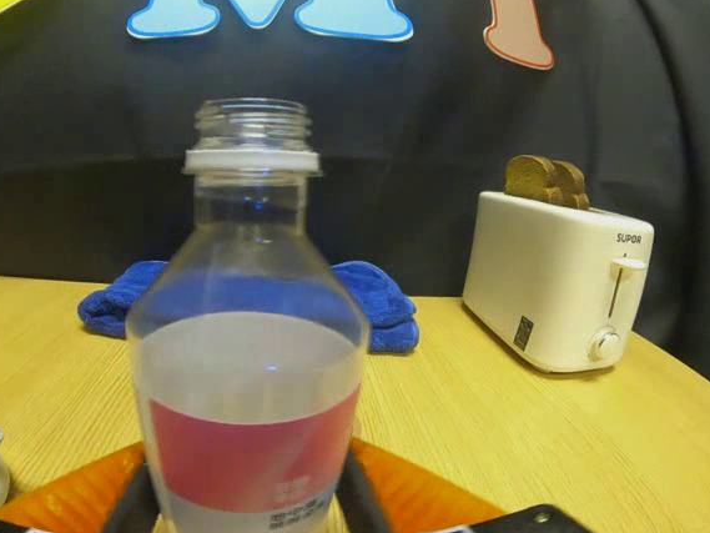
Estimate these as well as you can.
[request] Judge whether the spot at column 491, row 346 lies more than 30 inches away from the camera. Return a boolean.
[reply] False
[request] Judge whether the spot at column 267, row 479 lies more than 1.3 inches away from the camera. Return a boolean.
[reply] True
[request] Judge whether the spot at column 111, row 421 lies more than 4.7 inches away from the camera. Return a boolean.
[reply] True
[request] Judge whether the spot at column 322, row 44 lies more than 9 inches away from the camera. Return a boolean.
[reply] True
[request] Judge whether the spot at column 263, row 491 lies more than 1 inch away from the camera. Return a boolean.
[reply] True
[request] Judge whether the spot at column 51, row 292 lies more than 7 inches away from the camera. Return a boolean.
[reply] True
